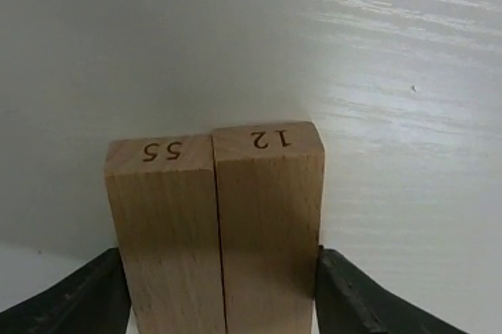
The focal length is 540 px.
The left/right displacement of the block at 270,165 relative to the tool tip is 0.5 inches right.
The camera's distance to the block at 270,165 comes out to 4.6 inches.
